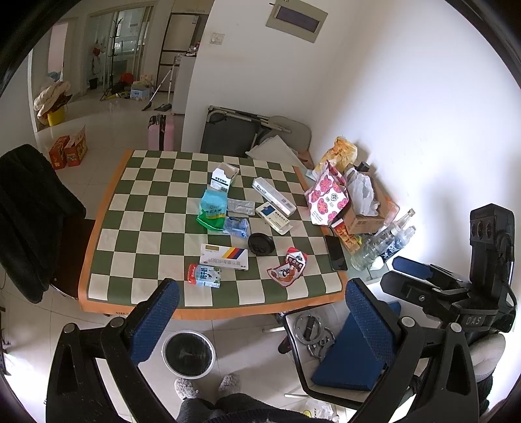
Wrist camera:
the striped medicine box size along longest axis	142 mm
the blue seat distance from viewpoint	605 mm
sensor-to-black phone distance	732 mm
farther of the small milk carton and the red snack wrapper	The red snack wrapper
front-most of the pink flowered bag near (326, 198), the green rice bag near (212, 211)	The green rice bag
